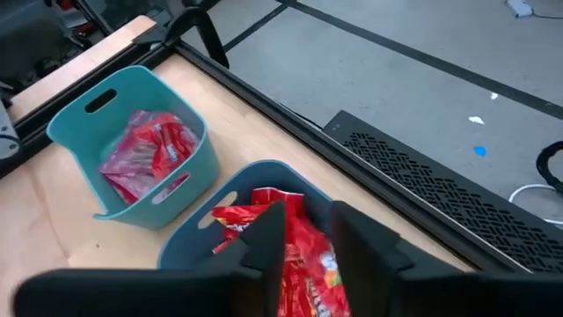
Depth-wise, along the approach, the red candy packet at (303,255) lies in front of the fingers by 9 cm.
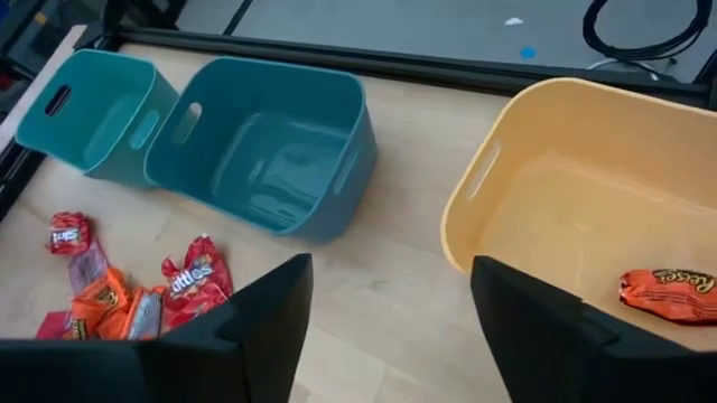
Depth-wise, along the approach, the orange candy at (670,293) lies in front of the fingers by 8 cm.
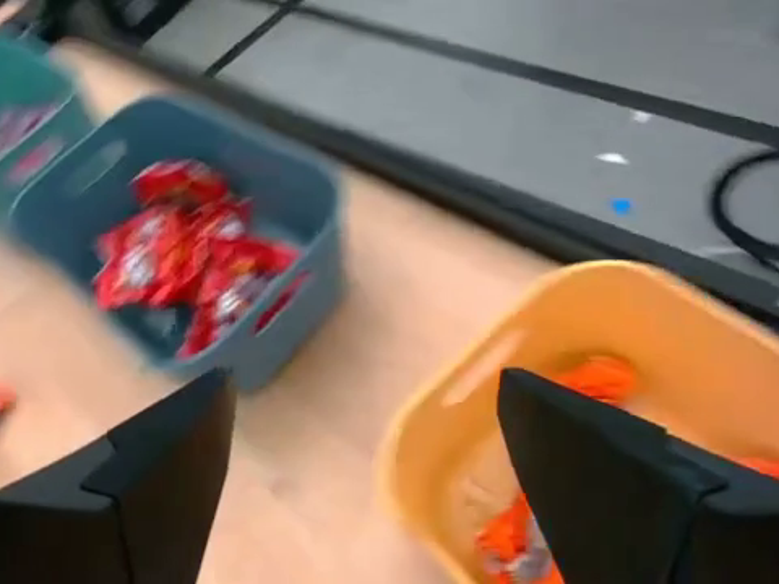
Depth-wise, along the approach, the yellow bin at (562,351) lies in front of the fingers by 13 cm.
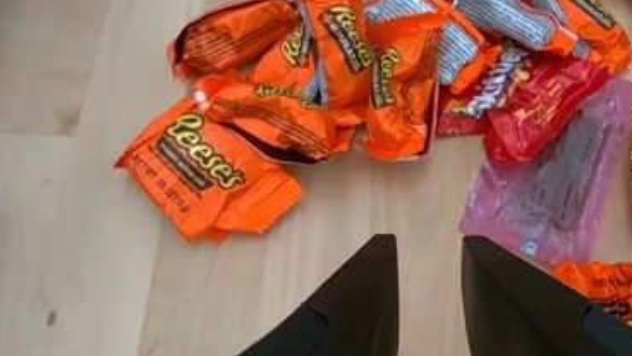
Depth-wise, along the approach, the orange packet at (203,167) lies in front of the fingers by 13 cm.
